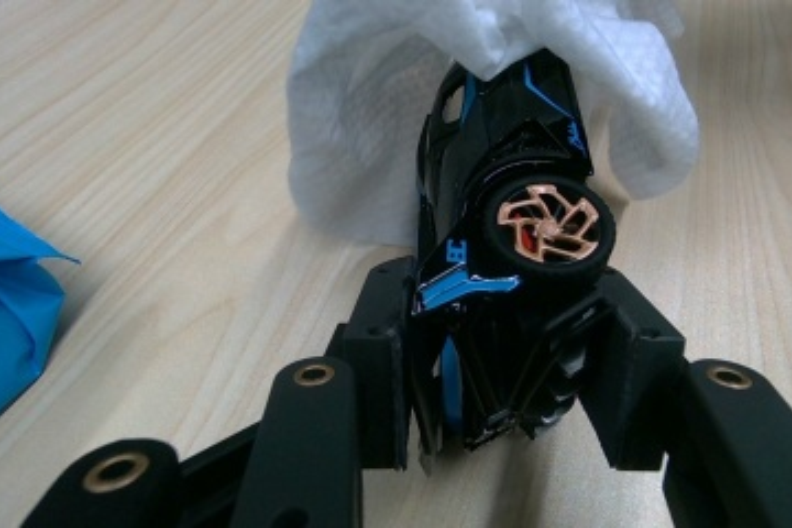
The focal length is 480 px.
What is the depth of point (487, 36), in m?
0.08
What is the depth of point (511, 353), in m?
0.08
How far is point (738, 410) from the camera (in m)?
0.06
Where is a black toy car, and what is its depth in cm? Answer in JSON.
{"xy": [515, 221], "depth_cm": 6.9}
